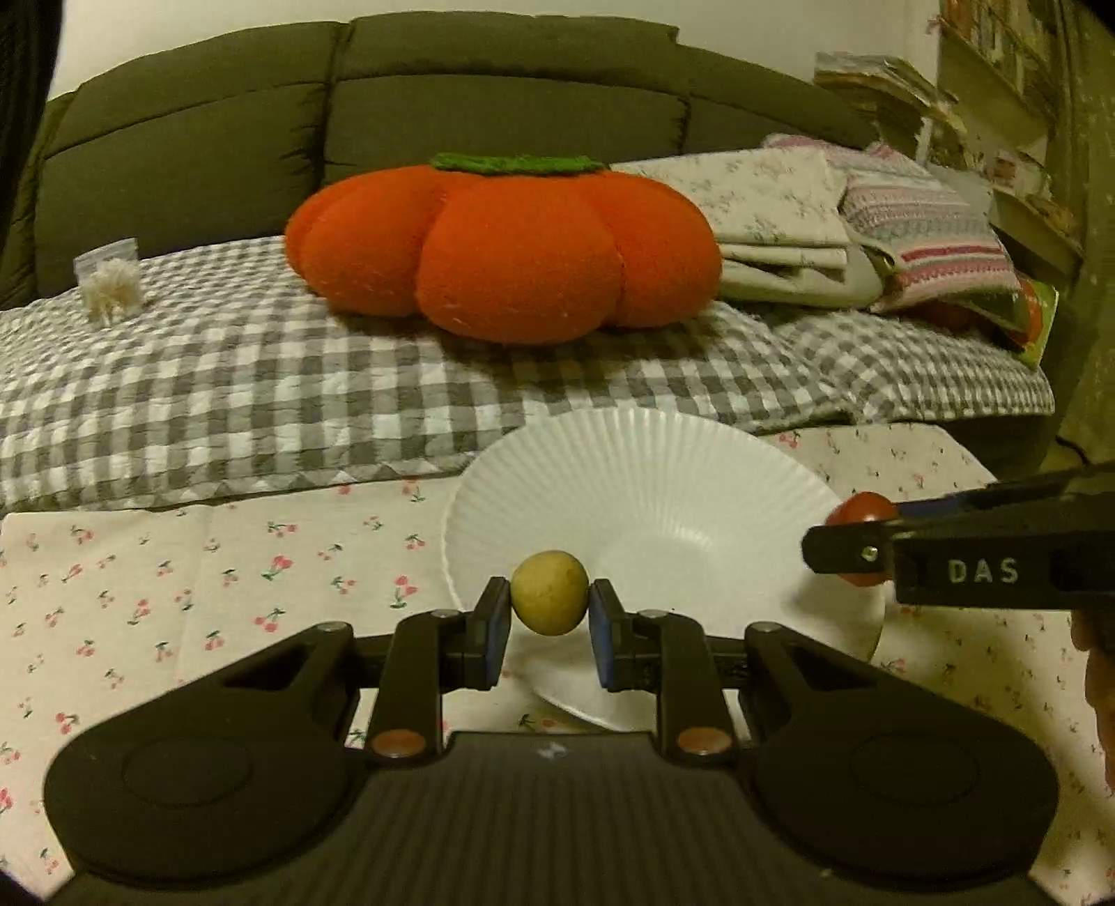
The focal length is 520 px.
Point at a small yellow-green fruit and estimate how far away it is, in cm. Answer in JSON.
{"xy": [550, 593], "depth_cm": 14.1}
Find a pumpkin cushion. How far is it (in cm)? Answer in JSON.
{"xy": [502, 251], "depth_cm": 28.1}
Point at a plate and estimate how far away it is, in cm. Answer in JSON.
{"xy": [647, 480], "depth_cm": 29.4}
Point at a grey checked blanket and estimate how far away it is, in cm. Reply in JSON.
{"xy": [244, 376], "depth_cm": 28.4}
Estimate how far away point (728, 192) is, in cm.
55.0
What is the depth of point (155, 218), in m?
0.553
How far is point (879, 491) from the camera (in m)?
0.335
